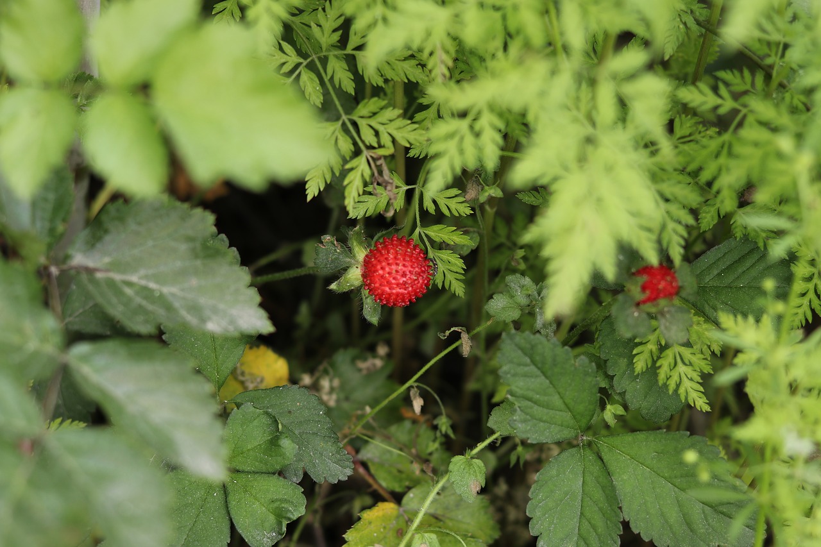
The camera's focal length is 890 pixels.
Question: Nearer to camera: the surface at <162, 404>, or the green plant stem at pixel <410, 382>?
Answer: surface at <162, 404>

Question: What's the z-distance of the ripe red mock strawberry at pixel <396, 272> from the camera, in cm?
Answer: 15.2

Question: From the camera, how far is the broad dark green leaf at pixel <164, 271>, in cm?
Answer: 13.2

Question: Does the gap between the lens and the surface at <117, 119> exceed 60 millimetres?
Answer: Yes.

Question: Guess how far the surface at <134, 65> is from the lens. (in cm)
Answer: 11.5

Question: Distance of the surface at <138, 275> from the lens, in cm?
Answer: 13.1

